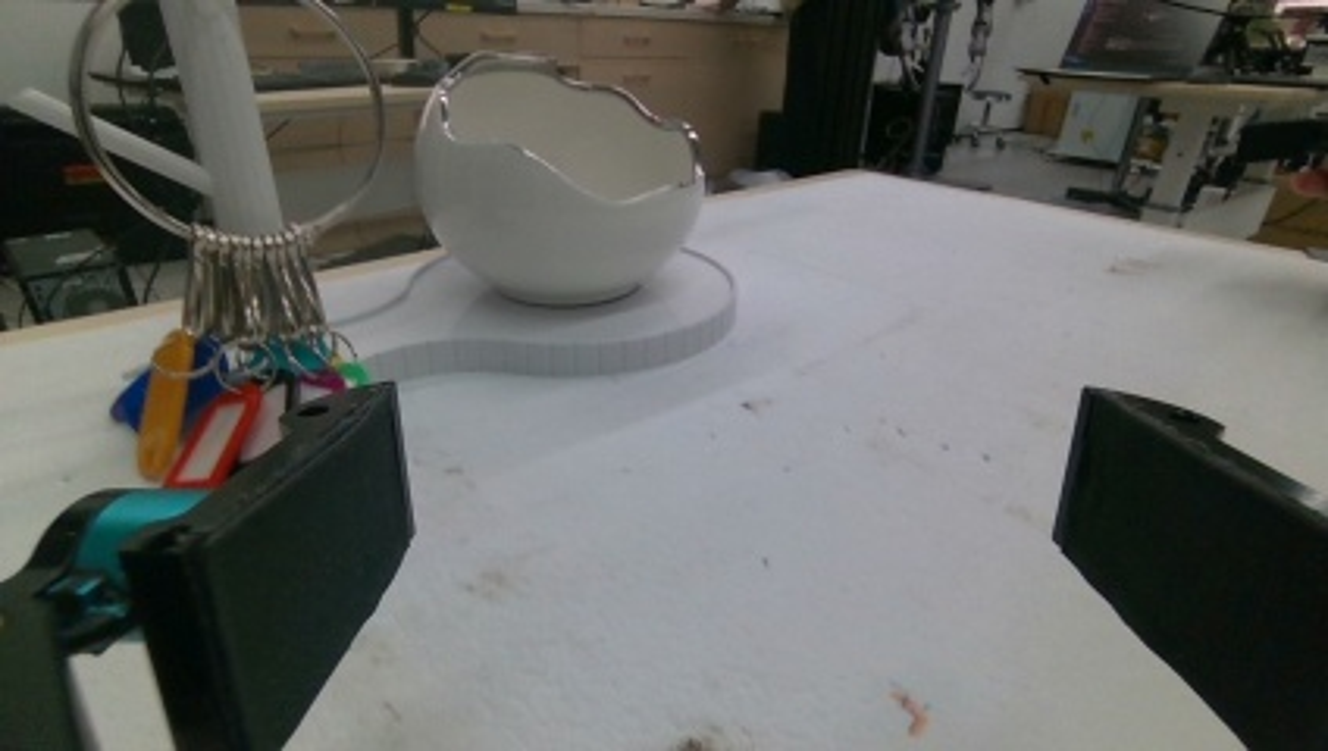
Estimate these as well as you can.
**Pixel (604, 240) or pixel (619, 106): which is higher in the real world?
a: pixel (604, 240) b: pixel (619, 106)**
b

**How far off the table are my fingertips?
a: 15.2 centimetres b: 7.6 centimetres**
b

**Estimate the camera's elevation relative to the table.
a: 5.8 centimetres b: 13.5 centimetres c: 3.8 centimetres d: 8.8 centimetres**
b

